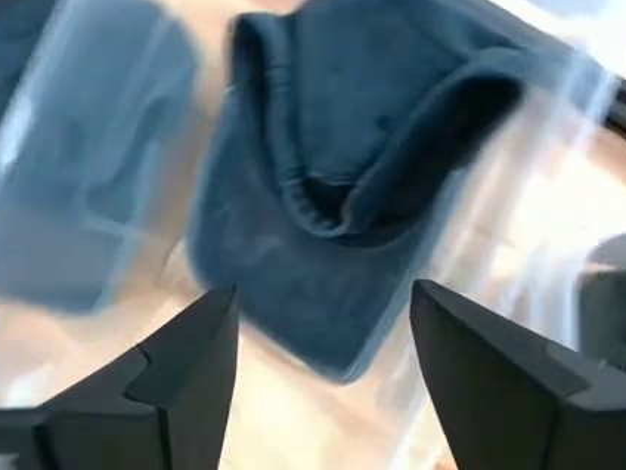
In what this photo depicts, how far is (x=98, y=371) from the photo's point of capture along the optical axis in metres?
0.064

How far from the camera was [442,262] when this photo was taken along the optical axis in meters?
0.297

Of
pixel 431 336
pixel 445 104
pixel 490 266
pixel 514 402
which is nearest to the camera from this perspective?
pixel 514 402

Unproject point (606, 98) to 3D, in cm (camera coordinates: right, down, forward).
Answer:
(17.4, -8.1, 29.1)

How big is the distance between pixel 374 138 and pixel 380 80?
0.028m

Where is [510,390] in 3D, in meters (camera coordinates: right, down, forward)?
(0.029, 0.023, 0.073)

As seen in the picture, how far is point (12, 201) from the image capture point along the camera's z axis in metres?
0.316

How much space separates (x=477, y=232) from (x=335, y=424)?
14.9cm

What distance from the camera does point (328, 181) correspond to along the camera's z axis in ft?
0.732

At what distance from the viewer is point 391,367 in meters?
0.298

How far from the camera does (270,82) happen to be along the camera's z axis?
0.725 ft

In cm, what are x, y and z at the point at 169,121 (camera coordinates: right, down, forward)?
(-9.6, -7.6, 31.5)

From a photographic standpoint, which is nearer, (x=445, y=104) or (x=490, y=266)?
(x=445, y=104)

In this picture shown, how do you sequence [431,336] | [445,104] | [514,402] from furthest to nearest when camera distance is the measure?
1. [445,104]
2. [431,336]
3. [514,402]

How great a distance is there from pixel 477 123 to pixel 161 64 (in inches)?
8.28

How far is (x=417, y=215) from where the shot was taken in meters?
0.226

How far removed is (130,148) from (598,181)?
0.291 meters

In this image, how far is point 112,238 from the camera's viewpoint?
31.7 centimetres

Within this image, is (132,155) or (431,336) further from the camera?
(132,155)

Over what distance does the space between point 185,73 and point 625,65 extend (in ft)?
0.893

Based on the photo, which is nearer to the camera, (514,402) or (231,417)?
(514,402)

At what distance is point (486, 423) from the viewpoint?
79 millimetres

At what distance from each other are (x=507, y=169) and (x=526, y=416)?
0.829 ft
